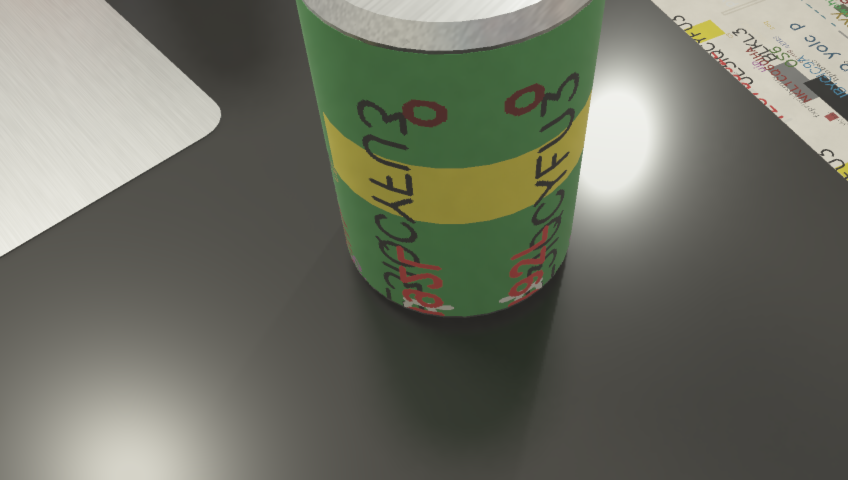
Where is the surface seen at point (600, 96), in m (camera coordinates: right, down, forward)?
(0.067, -0.054, 0.309)

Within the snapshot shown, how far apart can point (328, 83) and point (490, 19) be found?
0.149 feet

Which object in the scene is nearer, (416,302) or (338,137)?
(338,137)

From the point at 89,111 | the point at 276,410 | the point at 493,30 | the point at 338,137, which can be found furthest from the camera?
the point at 89,111

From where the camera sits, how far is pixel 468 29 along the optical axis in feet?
0.545

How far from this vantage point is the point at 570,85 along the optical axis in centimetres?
19.0

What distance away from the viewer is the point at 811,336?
24.2 cm

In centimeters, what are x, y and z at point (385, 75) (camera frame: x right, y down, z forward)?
(-0.8, -3.5, 17.6)

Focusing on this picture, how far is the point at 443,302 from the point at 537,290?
0.031 m

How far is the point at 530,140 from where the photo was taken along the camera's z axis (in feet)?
0.635

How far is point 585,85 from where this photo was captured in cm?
19.8

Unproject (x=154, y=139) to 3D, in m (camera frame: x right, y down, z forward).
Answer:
(-0.101, -0.038, 0.306)

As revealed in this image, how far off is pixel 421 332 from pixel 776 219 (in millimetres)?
123

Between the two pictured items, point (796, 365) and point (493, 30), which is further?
point (796, 365)

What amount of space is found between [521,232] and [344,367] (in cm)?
6.8

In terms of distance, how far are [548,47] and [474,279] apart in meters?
0.079

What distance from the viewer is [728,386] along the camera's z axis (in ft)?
0.766

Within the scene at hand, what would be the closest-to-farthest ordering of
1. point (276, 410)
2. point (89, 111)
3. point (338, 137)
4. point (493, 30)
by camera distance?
point (493, 30)
point (338, 137)
point (276, 410)
point (89, 111)

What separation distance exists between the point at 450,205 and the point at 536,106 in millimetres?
35

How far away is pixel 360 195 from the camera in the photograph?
21.8 centimetres

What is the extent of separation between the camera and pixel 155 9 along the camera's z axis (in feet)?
1.169

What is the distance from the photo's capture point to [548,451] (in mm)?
224
